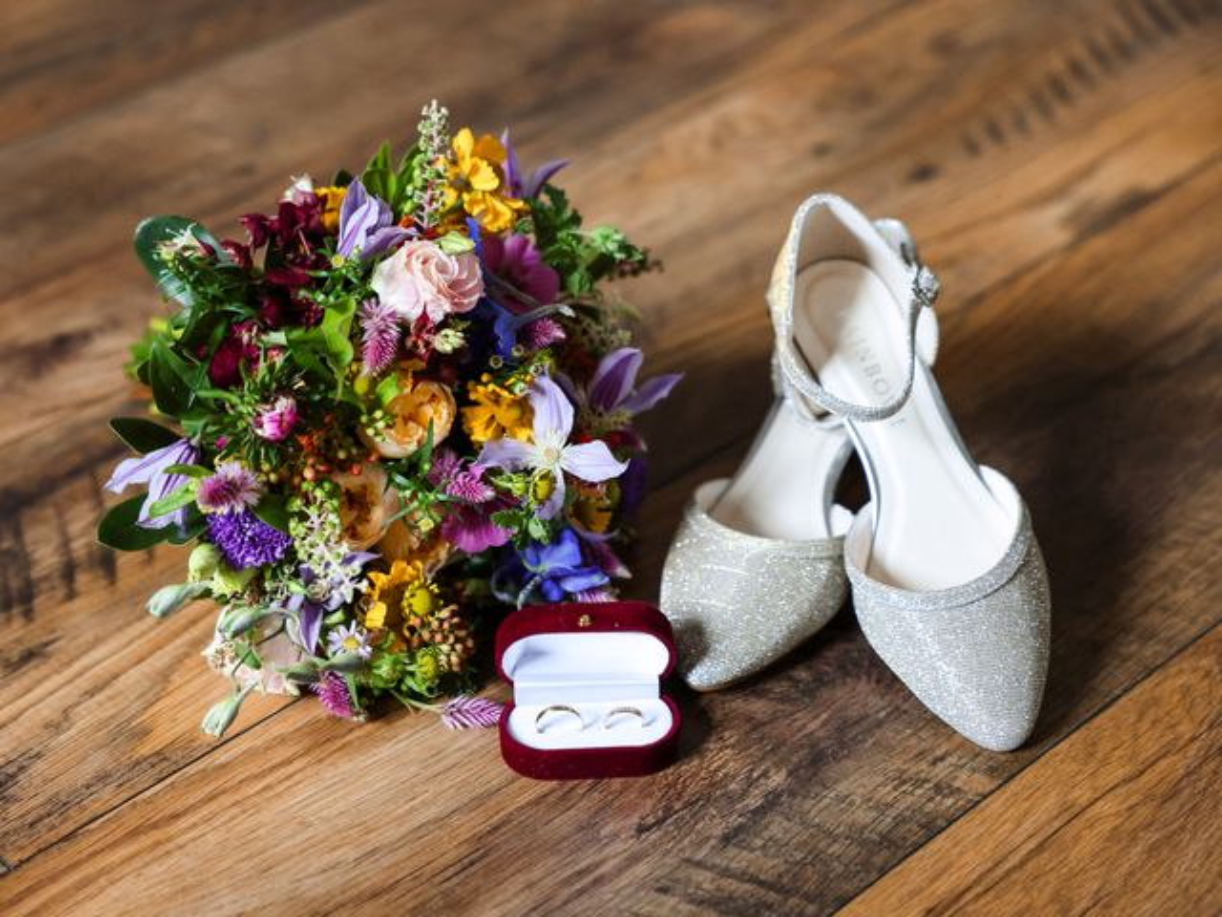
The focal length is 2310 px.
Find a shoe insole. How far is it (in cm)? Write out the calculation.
Pixel: (905, 444)
Opposite edges: (821, 264), (963, 581)
Span in pixels = √((963 − 821)² + (581 − 264)²) = 347 px
True span ≈ 14.5 cm
Depth = focal length × true span ÷ span in pixels = 2310 × 14.5 ÷ 347 = 96.5 cm
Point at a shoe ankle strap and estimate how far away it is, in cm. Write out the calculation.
Pixel: (800, 369)
Opposite edges: (795, 405), (915, 243)
Span in pixels = √((915 − 795)² + (405 − 243)²) = 202 px
True span ≈ 8.3 cm
Depth = focal length × true span ÷ span in pixels = 2310 × 8.3 ÷ 202 = 94.9 cm
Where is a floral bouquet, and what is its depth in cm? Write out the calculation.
Pixel: (384, 423)
Opposite edges: (212, 732), (545, 165)
Span in pixels = √((545 − 212)² + (732 − 165)²) = 658 px
True span ≈ 25.1 cm
Depth = focal length × true span ÷ span in pixels = 2310 × 25.1 ÷ 658 = 88.1 cm
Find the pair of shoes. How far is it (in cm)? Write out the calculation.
Pixel: (913, 516)
Opposite edges: (802, 207), (963, 734)
Span in pixels = √((963 − 802)² + (734 − 207)²) = 551 px
True span ≈ 22.7 cm
Depth = focal length × true span ÷ span in pixels = 2310 × 22.7 ÷ 551 = 95.2 cm
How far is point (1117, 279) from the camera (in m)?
1.15
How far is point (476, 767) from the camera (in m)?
0.92
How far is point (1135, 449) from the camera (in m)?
1.04
